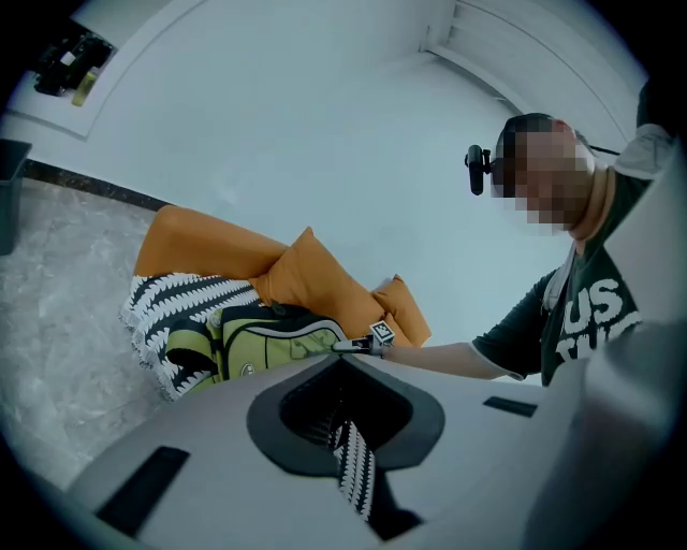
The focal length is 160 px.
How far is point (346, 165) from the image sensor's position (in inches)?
32.51

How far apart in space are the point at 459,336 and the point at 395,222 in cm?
74.6

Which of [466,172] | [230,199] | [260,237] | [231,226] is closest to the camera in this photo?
[231,226]

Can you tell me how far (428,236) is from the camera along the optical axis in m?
0.780

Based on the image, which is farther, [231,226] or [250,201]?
[250,201]

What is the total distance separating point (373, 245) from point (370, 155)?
539mm

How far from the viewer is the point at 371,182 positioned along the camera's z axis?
0.813 metres

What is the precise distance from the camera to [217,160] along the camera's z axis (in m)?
0.764

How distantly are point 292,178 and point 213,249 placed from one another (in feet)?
2.300

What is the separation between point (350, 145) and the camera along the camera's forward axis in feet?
2.671

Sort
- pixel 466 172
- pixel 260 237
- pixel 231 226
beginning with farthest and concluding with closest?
pixel 466 172 → pixel 260 237 → pixel 231 226

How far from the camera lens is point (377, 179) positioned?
0.809m

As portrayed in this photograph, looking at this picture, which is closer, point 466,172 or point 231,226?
point 231,226

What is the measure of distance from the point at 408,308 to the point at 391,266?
0.230 m

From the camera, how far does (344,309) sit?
0.642 metres

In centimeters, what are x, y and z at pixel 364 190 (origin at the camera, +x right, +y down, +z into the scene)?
(12.8, -45.8, 82.0)

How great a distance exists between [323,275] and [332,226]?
0.324 meters

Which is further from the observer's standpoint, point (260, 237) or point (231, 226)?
point (260, 237)

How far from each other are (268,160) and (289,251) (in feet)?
2.279

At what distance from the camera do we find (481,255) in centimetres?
73.2

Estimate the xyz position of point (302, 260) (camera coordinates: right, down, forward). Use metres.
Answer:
(-0.164, -0.060, 0.671)

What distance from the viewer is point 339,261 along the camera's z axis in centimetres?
84.3

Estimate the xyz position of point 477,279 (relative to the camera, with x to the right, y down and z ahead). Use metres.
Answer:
(0.751, 0.029, 0.741)
